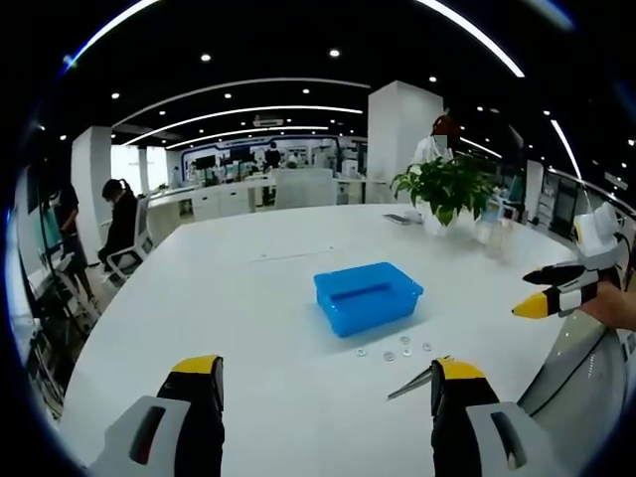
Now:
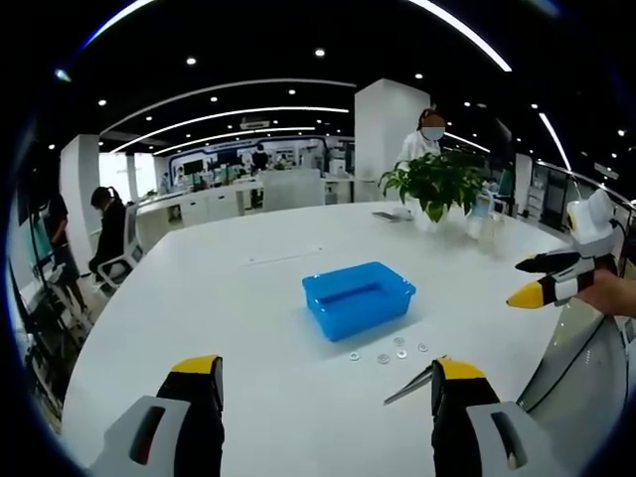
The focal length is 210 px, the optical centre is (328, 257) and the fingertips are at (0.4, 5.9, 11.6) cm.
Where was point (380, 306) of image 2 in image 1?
[387, 305]
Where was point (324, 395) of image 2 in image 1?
[329, 388]
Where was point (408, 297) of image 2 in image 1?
[415, 298]
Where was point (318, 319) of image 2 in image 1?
[327, 315]
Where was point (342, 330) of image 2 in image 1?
[350, 327]
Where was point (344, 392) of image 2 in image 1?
[349, 386]
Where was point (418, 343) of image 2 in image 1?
[423, 342]
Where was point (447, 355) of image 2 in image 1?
[450, 355]
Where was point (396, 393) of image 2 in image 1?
[399, 389]
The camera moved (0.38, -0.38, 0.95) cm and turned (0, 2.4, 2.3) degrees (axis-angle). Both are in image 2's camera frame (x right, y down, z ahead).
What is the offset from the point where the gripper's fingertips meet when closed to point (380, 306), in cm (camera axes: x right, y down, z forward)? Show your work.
Same point in image 1: (387, 305)
Lens distortion: small
Without the rotation = (387, 305) rotated by (0, -2.4, -2.3) degrees = (379, 302)
Shift in y = 302 - 306 = -4 px, too small to triangulate
Depth by eye ≈ 31.2 cm
Right of the camera ≈ 8.0 cm
Down from the camera ≈ 7.6 cm
From the fingertips = (right, down, depth) - fingertips = (8.0, 7.6, 31.2) - (0.4, 5.9, 11.6) = (7.6, 1.7, 19.6) cm
Is that point where the fingertips would close? no
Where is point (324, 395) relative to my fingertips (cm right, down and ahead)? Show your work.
Same point in image 1: (329, 388)
Lens distortion: too large to triangulate
Depth by eye ≈ 22.3 cm
Right of the camera ≈ -0.5 cm
Down from the camera ≈ 17.2 cm
From the fingertips = (right, down, depth) - fingertips = (-0.5, 17.2, 22.3) - (0.4, 5.9, 11.6) = (-0.9, 11.3, 10.7) cm
Is that point where the fingertips would close? no
